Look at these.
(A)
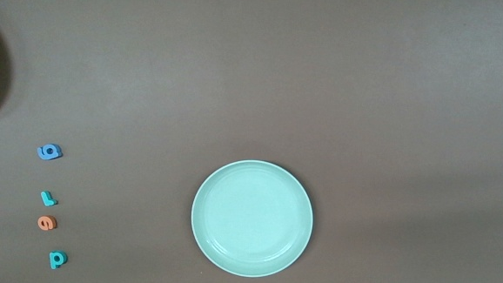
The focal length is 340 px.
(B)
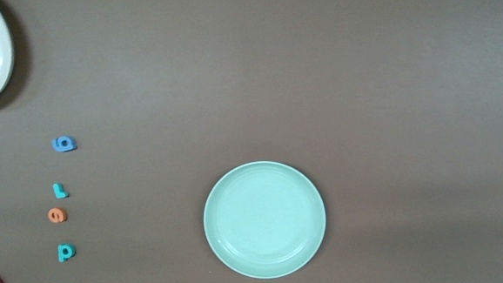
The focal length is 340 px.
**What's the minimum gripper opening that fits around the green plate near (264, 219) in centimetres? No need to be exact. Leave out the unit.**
20

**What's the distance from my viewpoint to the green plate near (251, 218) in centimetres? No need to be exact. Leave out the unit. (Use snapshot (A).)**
57

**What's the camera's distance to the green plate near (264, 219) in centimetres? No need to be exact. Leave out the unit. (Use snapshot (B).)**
57

